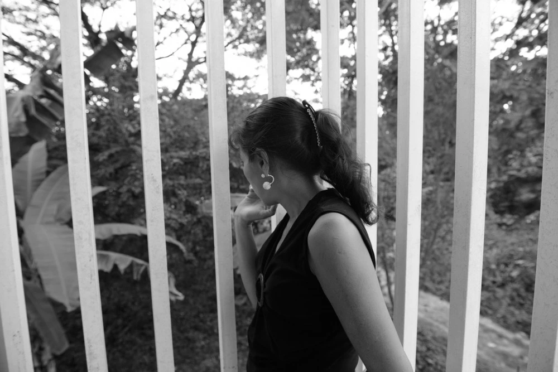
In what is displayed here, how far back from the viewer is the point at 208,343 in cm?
304

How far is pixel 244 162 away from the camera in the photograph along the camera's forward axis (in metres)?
1.14

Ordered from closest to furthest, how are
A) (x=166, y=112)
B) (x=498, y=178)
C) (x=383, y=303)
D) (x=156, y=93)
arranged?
(x=383, y=303), (x=156, y=93), (x=166, y=112), (x=498, y=178)

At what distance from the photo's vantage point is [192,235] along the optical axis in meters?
2.71

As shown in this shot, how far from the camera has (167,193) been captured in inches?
103

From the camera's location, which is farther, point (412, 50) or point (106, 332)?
point (106, 332)

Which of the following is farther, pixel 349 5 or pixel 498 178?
pixel 498 178

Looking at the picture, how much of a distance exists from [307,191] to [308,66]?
5.08ft

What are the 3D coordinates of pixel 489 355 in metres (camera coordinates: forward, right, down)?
(2.92, 1.72, 1.38)

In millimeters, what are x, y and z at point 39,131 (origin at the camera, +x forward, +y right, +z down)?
(2525, -1686, -386)

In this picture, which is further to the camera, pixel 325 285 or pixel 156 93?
pixel 156 93

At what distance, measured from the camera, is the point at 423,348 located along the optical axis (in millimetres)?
2957

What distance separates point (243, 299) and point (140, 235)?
3.07 ft

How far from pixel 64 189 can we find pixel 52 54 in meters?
1.02

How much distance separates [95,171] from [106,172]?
8cm

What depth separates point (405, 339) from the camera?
1290 mm

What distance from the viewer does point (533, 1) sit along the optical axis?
2.46m

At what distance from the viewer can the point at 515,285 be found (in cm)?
331

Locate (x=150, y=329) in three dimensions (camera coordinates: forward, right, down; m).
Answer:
(3.03, -1.09, 1.22)

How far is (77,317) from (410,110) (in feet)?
9.91

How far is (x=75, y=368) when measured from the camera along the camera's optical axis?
115 inches

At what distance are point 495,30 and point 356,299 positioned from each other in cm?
262

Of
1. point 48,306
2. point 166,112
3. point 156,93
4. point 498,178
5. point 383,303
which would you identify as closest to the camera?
point 383,303
